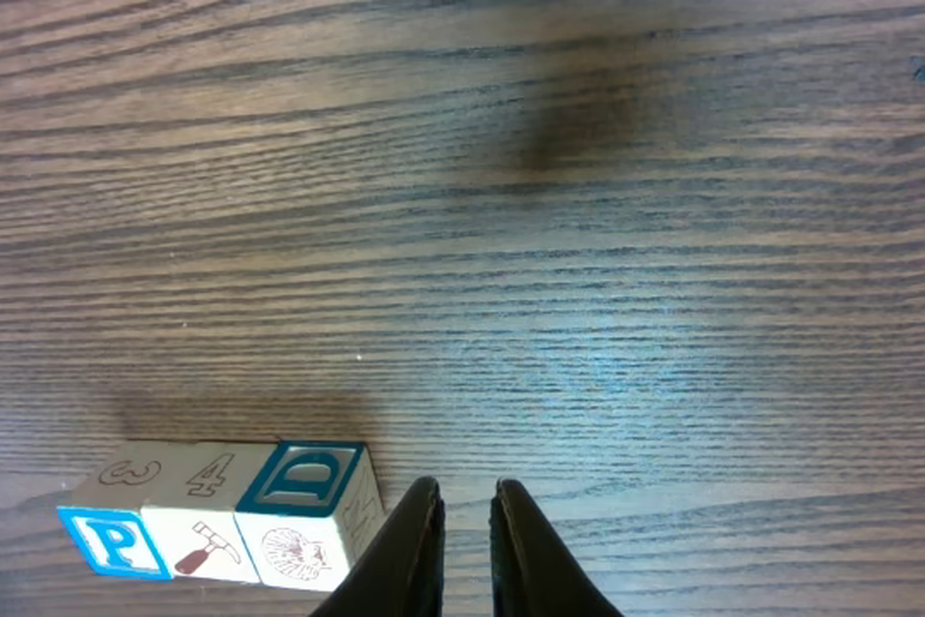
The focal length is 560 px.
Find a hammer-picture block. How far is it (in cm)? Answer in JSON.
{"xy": [247, 513], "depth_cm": 15.0}
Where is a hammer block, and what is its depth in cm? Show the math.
Pixel: (192, 499)
Edges: (200, 577), (210, 443)
Span in the image = √((210 − 200)² + (577 − 443)²) = 134 px
Actual span ≈ 3.9 cm
Depth = focal length × actual span / span in the image = 560 × 3.9 / 134 = 16.3 cm
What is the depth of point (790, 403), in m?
0.14
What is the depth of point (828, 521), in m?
0.15
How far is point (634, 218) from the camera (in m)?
0.12
